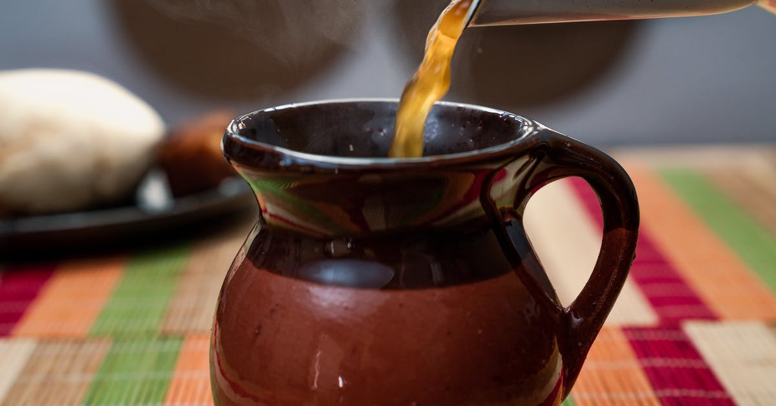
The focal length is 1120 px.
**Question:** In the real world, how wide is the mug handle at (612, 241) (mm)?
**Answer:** Approx. 33 mm.

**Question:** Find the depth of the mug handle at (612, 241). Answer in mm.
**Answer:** Approx. 314 mm.

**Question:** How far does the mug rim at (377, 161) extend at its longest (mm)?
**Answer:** Approx. 81 mm.

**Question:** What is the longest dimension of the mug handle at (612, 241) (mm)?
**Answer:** Approx. 69 mm.

